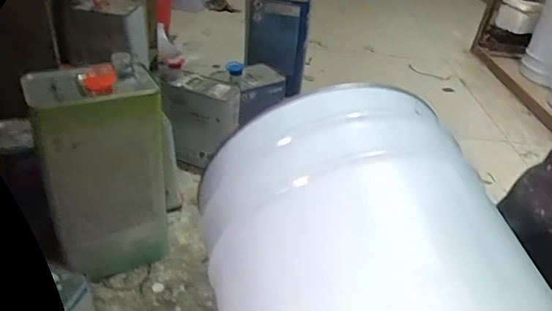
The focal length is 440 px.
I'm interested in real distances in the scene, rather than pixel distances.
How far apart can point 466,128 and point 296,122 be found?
102.7cm

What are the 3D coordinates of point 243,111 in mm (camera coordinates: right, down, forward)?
(-72, -98, 978)

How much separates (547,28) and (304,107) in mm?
1404

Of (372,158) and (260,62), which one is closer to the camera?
(372,158)

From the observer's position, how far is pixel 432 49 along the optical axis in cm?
161.5

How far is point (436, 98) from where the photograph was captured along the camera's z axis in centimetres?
138.4

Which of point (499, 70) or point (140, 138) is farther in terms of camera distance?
point (499, 70)

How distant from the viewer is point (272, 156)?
0.354 metres

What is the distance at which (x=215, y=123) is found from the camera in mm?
929

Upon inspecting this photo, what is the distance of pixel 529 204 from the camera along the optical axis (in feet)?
1.352

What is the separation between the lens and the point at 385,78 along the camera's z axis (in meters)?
1.560

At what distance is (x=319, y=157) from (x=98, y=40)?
83.0 centimetres

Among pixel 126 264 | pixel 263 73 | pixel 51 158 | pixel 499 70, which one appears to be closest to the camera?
pixel 51 158

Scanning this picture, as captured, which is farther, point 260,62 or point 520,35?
point 520,35

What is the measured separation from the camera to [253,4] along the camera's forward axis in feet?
3.367

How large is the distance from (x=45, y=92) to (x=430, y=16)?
145.0 centimetres

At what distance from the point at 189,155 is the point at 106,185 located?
332 millimetres

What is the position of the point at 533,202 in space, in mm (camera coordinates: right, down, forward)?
(237, 43, 409)

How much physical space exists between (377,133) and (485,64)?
1.414 m

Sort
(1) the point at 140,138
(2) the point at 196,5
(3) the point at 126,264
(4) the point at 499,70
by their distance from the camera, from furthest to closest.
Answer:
(2) the point at 196,5 > (4) the point at 499,70 > (3) the point at 126,264 > (1) the point at 140,138

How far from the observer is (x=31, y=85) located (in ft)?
1.900

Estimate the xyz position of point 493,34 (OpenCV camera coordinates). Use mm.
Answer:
(811, -453, 1659)

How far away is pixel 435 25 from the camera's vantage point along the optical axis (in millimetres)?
1636
